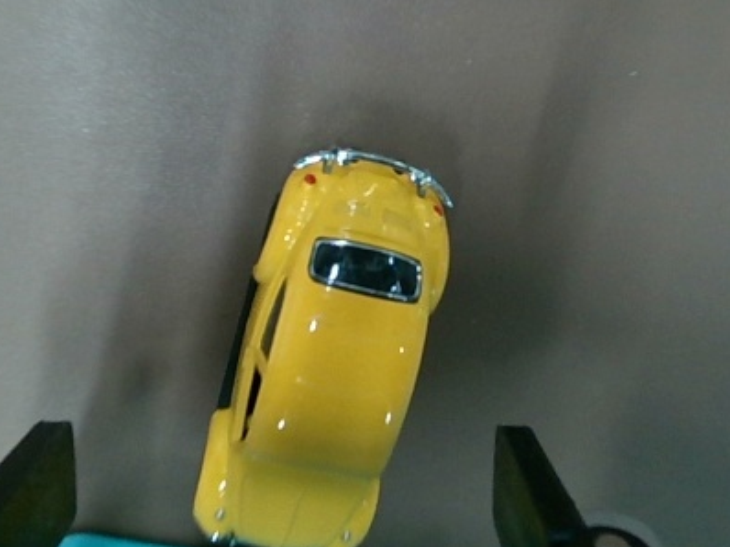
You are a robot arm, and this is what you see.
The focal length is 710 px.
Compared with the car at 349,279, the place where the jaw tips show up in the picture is lower.
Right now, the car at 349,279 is 47 mm from the gripper tips.
